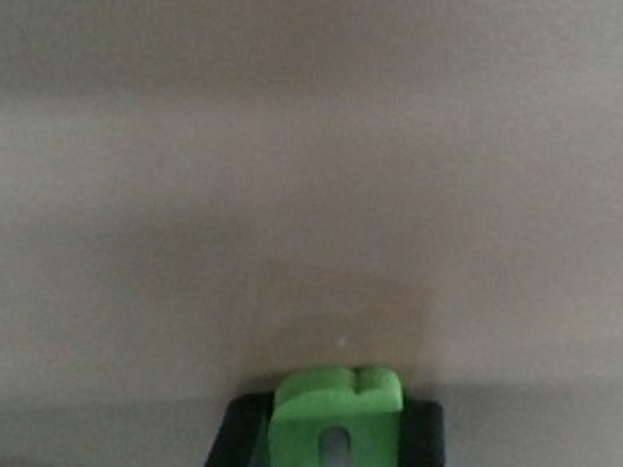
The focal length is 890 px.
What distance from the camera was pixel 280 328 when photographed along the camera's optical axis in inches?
6.17

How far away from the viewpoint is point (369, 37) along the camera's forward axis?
0.137 meters

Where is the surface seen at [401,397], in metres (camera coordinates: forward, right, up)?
(0.156, 0.016, -0.028)

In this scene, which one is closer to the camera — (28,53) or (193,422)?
(28,53)

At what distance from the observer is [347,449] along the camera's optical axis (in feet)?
0.545

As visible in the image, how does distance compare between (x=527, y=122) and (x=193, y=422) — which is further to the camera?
(x=193, y=422)

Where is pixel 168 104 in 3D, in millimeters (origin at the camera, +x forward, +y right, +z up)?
(141, -22, 21)

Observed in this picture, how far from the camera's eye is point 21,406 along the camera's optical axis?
0.163 m

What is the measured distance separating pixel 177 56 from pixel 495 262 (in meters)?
0.063

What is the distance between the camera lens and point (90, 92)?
0.462ft

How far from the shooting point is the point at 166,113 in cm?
14.2

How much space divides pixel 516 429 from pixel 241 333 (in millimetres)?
54

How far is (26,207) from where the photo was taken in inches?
5.84

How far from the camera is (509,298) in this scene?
0.155 metres

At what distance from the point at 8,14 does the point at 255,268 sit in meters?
0.056

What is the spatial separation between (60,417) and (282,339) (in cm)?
4.1

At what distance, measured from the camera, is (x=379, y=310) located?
155 millimetres

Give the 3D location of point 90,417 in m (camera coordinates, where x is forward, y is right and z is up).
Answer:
(0.164, -0.038, -0.032)

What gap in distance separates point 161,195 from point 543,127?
64mm

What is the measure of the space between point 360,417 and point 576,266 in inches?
1.77
